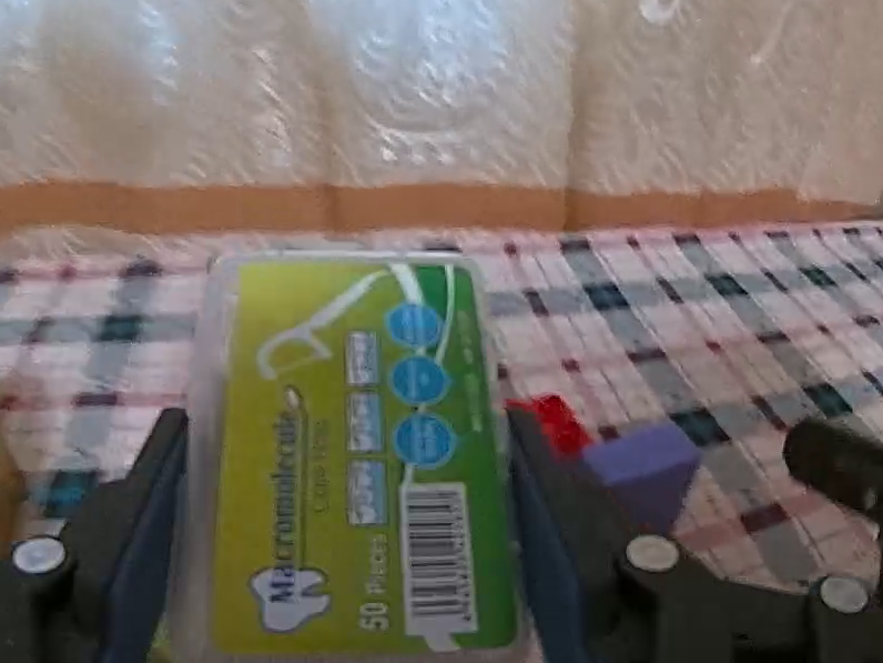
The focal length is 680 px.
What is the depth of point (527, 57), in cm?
35.6
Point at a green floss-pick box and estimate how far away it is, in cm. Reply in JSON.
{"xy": [343, 552], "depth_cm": 9.1}
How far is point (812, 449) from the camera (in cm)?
14.1
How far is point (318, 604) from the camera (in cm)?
8.6
